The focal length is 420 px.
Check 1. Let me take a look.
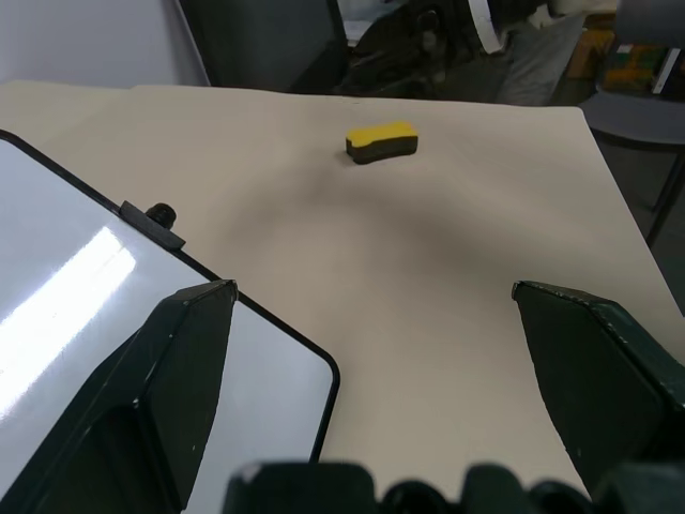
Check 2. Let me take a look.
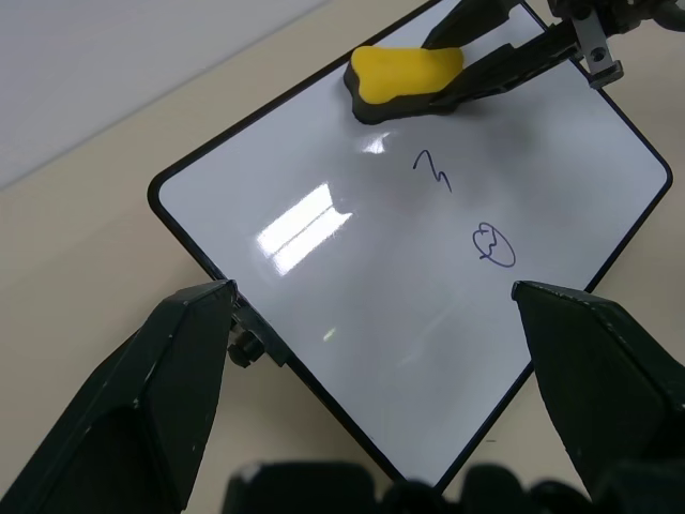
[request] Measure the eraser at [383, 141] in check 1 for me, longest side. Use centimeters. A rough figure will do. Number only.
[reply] 8
